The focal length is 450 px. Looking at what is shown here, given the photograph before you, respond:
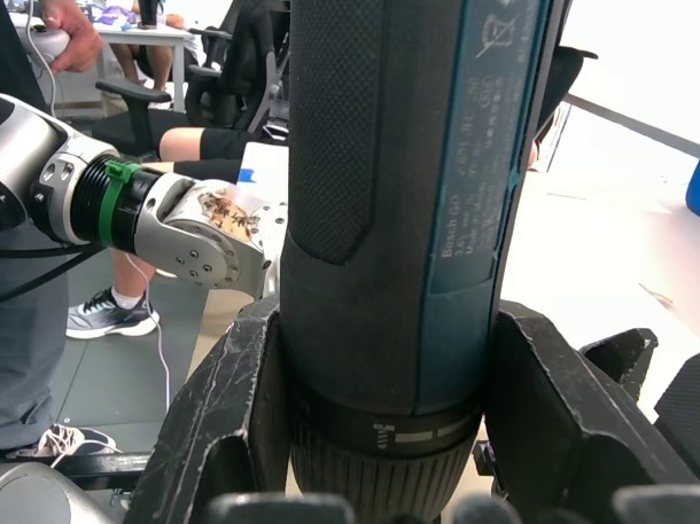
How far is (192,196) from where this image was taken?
26.7cm

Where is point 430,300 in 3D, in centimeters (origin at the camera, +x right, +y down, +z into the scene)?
(1.1, 0.5, 6.3)

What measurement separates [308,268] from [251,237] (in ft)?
0.664

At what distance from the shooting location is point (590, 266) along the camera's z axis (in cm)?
46.6

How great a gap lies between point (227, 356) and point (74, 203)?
24.3cm

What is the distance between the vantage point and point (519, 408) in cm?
6.9

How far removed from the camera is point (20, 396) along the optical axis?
0.809 m

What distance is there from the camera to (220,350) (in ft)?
0.233

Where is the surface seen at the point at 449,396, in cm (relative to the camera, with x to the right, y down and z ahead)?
(1.6, 2.1, 7.2)

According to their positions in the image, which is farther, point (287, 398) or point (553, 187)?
point (553, 187)

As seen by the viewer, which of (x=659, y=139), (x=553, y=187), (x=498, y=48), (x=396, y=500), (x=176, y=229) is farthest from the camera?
(x=659, y=139)

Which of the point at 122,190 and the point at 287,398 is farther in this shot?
the point at 122,190

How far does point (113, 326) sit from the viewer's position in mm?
1329

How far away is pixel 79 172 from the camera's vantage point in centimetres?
25.6

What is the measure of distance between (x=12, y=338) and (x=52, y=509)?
563 millimetres

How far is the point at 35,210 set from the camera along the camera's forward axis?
258 millimetres

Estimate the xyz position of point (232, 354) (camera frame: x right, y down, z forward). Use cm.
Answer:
(-1.8, 1.4, 6.9)

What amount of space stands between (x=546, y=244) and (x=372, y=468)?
18.62 inches

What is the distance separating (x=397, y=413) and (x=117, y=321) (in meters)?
1.463

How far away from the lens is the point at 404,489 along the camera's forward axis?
0.260ft

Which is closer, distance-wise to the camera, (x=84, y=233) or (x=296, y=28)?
(x=296, y=28)

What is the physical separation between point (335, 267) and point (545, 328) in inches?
1.46

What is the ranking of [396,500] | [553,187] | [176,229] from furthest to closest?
1. [553,187]
2. [176,229]
3. [396,500]
